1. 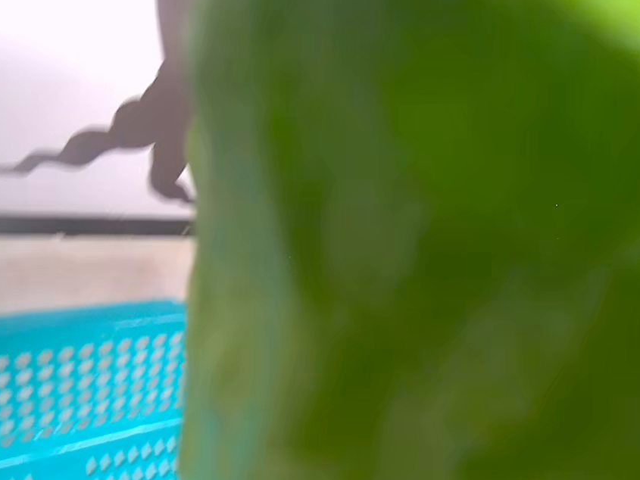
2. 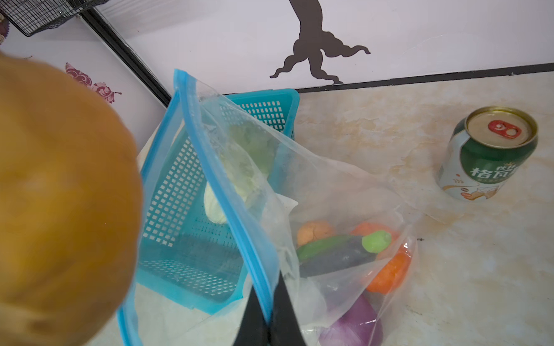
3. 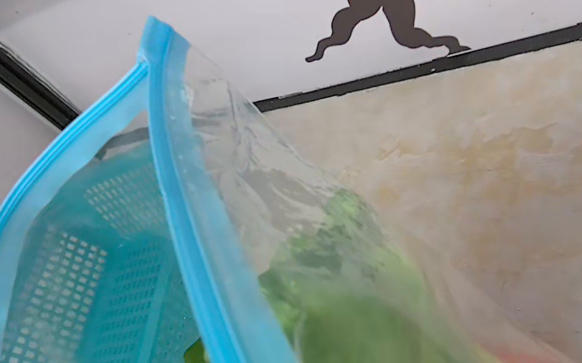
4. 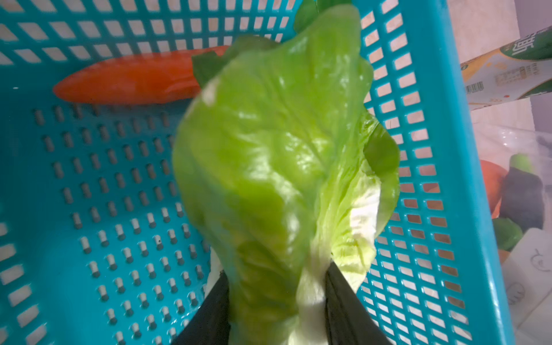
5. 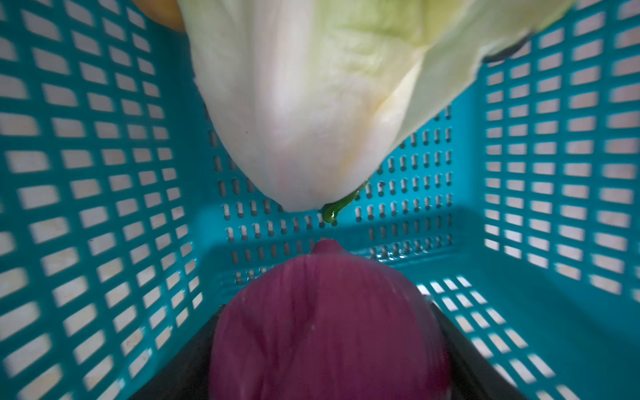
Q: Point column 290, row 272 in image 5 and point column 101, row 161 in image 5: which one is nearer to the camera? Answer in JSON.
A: {"answer": "point column 290, row 272 in image 5"}
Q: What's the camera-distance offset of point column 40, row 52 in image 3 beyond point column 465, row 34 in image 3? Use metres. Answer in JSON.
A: {"answer_m": 0.229}
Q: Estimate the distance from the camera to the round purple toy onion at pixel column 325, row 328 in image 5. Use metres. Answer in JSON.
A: {"answer_m": 0.055}
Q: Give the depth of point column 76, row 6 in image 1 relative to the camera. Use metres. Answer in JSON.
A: {"answer_m": 0.391}
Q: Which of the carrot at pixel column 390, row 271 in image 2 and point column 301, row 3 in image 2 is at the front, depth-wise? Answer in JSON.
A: {"answer": "carrot at pixel column 390, row 271 in image 2"}
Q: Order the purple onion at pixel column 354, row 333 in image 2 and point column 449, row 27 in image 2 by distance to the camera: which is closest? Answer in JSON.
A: {"answer": "purple onion at pixel column 354, row 333 in image 2"}
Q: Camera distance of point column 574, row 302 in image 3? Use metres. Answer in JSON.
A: {"answer_m": 0.333}
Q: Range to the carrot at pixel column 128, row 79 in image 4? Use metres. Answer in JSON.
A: {"answer_m": 0.111}
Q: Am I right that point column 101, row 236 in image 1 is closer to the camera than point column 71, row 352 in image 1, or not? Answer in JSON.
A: {"answer": false}
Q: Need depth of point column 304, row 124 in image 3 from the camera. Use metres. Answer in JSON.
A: {"answer_m": 0.600}
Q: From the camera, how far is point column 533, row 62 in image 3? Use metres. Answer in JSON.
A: {"answer_m": 0.462}
